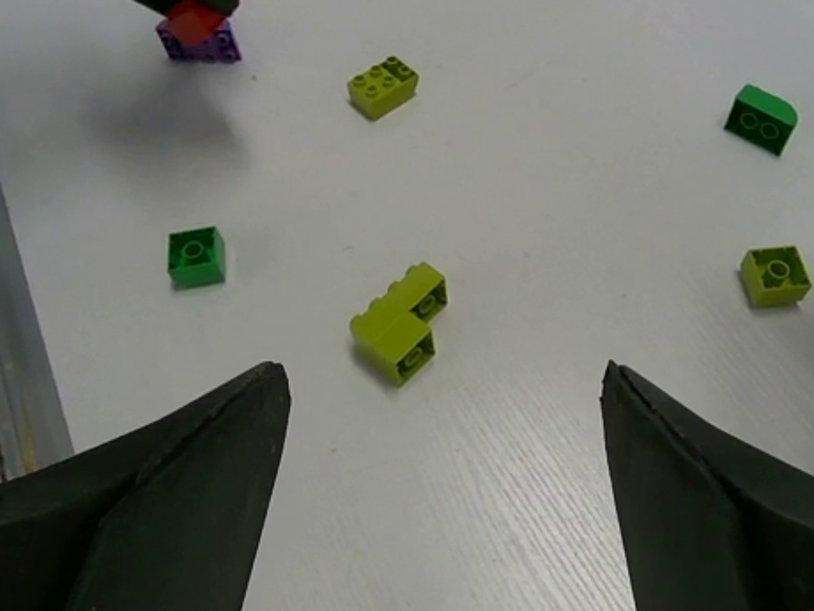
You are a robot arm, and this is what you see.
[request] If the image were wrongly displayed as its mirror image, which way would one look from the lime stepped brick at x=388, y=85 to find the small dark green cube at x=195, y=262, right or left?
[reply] Right.
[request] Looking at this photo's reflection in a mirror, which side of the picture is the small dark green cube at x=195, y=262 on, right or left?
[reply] Right.
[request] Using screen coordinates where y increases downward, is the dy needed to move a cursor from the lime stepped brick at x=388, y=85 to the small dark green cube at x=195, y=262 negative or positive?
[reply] Positive.
